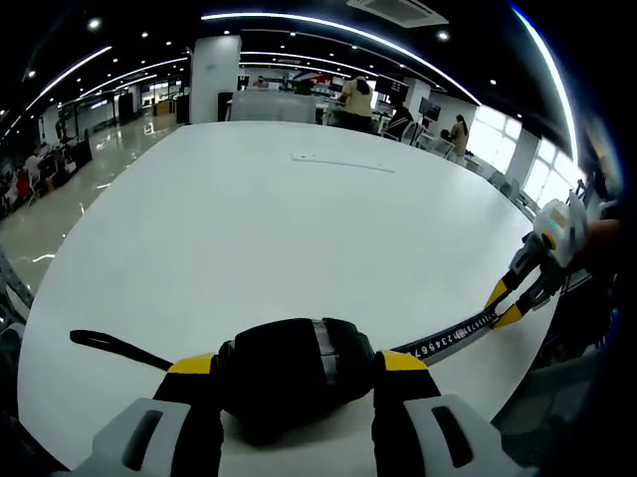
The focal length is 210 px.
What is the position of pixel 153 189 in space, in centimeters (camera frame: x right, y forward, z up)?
(-29.2, 30.9, 11.9)

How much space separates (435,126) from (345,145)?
21.311ft

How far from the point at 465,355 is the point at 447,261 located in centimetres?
14.6

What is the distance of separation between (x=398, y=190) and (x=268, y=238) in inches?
12.41

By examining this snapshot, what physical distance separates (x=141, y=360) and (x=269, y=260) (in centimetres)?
16.7

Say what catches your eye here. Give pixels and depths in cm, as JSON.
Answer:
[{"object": "black tape measure case", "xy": [290, 393], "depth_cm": 7.0}]

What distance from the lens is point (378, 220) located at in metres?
0.31

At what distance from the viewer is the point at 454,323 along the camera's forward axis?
0.19 meters

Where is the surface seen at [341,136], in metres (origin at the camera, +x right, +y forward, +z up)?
(0.129, 0.711, 0.441)

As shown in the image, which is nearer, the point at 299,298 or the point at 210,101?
the point at 299,298

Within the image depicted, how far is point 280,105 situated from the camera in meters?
0.92

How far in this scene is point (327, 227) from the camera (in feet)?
0.92

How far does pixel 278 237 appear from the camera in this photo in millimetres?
254

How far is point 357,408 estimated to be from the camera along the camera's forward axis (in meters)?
0.13

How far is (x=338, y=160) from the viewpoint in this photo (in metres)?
0.49

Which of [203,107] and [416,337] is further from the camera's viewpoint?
[203,107]

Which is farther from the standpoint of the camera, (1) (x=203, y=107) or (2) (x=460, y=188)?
(1) (x=203, y=107)

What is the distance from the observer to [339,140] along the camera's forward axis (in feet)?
2.15
